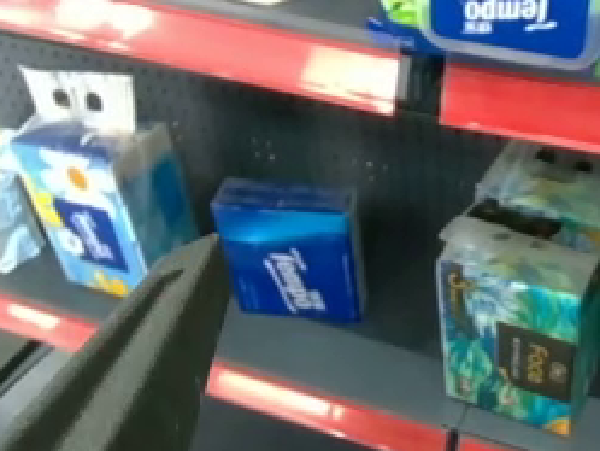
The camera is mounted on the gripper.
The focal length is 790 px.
The surface at (389, 18) has a depth from the camera of 19.4 in.
The surface at (526, 157) has a depth from the camera of 28.9 in.
The surface at (514, 312) has a depth from the camera of 25.0 in.
The surface at (338, 346) has a depth from the camera of 33.3 in.
The surface at (8, 157) has a depth from the camera of 41.5 in.
The surface at (213, 44) has a depth from the camera of 22.6 in.
The estimated depth of the surface at (13, 68) from the camera is 47.2 in.
